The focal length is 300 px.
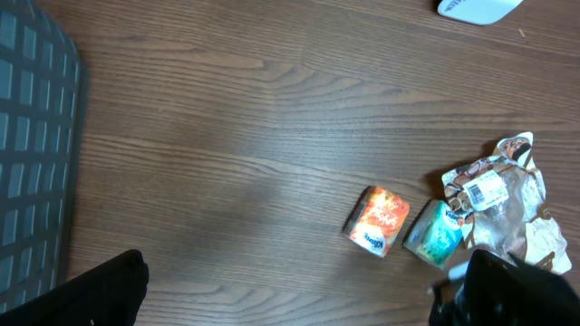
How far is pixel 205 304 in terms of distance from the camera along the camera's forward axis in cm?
35.8

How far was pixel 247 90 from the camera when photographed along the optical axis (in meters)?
0.367

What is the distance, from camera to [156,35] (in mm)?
352

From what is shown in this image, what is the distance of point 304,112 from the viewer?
376 millimetres

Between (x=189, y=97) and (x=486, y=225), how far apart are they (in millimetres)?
412

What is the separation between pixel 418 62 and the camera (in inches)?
15.69

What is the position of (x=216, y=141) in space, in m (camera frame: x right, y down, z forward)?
(-0.092, -0.027, 0.361)

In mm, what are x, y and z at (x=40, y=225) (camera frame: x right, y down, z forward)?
(-237, 58, 275)

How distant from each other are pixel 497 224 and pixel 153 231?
1.431 ft

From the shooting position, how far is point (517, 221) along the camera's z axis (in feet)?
1.261

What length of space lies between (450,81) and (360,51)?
13.6 cm

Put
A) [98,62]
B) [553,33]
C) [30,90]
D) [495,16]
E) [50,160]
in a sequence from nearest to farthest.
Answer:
1. [30,90]
2. [50,160]
3. [98,62]
4. [495,16]
5. [553,33]

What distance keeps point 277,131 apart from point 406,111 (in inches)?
6.93

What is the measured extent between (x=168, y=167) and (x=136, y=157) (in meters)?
0.038

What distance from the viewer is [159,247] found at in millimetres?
352

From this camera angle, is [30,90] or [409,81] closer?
[30,90]

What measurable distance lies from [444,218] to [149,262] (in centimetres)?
36.8

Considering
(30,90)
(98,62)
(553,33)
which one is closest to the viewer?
(30,90)

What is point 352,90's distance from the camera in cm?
38.5

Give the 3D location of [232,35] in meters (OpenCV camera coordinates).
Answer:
(-0.073, -0.159, 0.365)

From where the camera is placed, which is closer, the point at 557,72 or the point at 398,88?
the point at 398,88

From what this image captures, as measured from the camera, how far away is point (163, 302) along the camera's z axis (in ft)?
1.155
